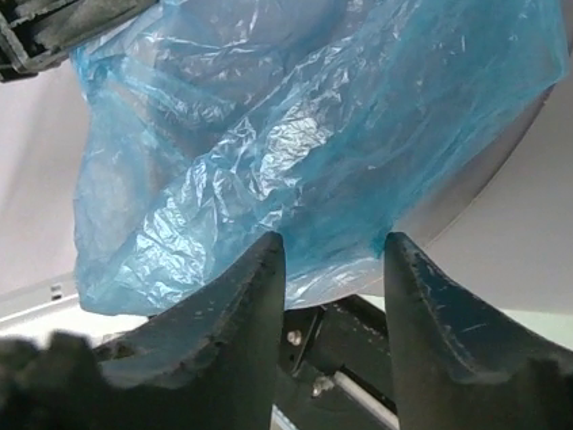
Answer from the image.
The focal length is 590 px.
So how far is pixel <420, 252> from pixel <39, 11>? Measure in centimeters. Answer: 28.2 centimeters
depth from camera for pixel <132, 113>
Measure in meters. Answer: 0.293 meters
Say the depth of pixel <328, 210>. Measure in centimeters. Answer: 16.5 centimeters
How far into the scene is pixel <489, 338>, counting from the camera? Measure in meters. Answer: 0.081 meters
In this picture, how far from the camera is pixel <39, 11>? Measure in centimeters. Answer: 32.1 centimeters
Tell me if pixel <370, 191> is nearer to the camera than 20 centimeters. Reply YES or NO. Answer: YES
